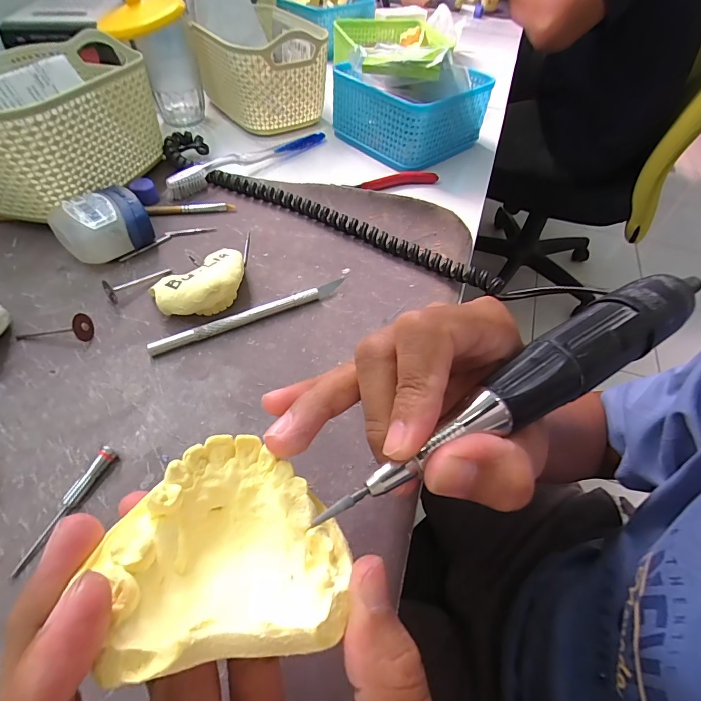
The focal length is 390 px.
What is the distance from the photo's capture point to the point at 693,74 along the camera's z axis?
2.929 ft

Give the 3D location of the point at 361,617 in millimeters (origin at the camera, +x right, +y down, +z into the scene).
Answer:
(3, 70, 102)

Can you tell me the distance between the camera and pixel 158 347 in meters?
0.24

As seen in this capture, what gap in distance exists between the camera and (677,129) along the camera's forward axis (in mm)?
871

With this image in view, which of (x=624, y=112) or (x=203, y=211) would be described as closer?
(x=203, y=211)

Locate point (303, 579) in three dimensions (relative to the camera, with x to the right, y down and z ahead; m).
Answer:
(-0.014, 0.066, 0.111)

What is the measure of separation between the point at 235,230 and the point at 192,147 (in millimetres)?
134

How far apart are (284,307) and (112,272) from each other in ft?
0.44

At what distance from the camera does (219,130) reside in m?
0.44

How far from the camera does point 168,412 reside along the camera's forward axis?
0.22 meters

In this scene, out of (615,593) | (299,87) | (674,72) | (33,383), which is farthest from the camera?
(674,72)

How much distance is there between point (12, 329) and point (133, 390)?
4.07 inches

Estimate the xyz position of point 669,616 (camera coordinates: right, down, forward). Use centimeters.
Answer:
(19.1, 15.9, 23.1)

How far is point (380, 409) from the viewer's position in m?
0.13

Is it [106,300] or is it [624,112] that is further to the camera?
[624,112]

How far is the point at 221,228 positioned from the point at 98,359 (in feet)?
0.48

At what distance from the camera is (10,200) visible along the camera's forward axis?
28.7 centimetres

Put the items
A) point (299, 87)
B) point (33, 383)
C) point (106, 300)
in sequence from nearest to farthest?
point (33, 383), point (106, 300), point (299, 87)

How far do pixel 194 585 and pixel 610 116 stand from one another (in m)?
1.27

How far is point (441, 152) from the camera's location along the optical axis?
15.92 inches

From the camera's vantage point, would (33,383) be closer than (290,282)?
Yes

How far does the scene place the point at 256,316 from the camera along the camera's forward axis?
0.26 meters

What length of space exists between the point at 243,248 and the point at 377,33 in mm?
446
